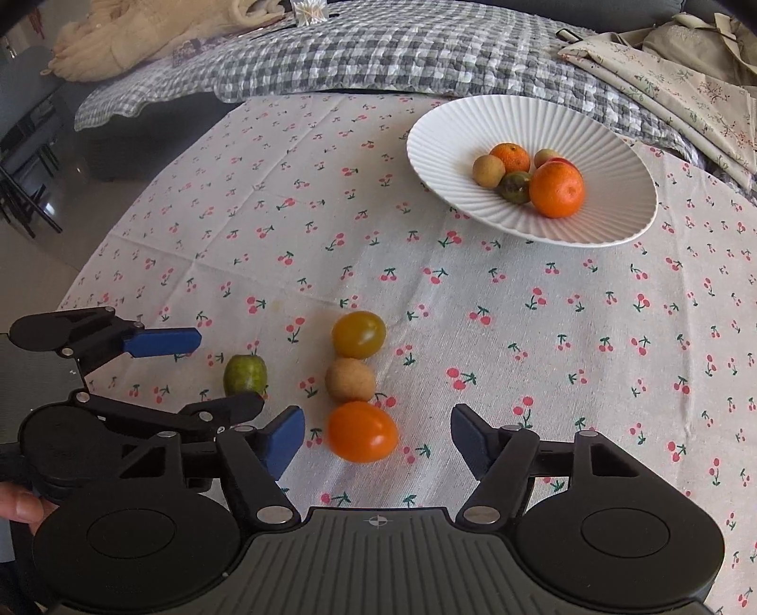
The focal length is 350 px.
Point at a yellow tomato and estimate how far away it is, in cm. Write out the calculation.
Position in the image: (357, 333)
Edges: (330, 335), (386, 335)
Size in the image = 386 - 330 = 56 px
Real size ≈ 3.3 cm
Distance from the camera = focal length · real size / size in the image = 350 · 3.3 / 56 = 20.6 cm
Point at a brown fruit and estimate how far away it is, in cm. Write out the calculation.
Position in the image: (350, 380)
Edges: (325, 382), (375, 377)
Size in the image = √((375 - 325)² + (382 - 377)²) = 50 px
Real size ≈ 2.8 cm
Distance from the camera = focal length · real size / size in the image = 350 · 2.8 / 50 = 19.6 cm
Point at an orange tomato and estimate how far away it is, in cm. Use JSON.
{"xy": [363, 431], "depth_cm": 17.0}
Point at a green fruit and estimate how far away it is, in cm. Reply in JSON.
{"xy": [245, 374], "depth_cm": 20.1}
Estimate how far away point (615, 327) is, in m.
0.200
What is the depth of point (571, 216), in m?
0.230
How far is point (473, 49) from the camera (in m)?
0.339
